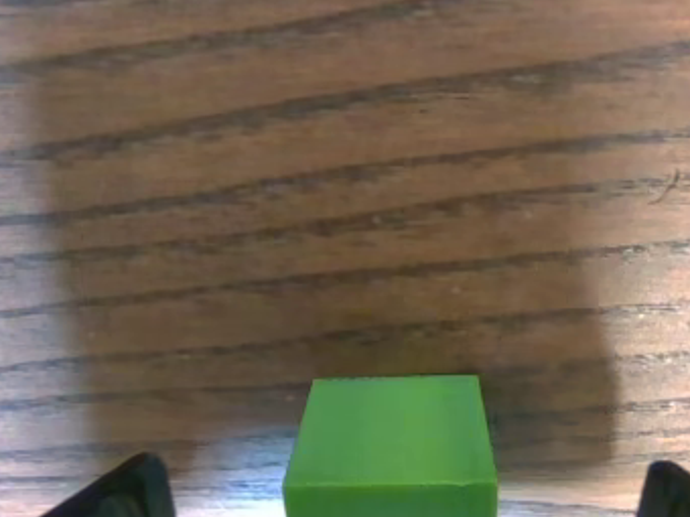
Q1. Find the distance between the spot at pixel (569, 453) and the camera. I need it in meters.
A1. ~0.108 m

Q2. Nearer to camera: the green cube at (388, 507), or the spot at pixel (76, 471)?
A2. the green cube at (388, 507)

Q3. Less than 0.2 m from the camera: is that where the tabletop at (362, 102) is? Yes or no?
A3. yes

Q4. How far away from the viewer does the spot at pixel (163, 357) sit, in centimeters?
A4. ~10.8 cm

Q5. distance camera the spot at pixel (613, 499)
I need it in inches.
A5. ~4.2 in

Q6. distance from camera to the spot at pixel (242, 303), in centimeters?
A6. ~10.4 cm

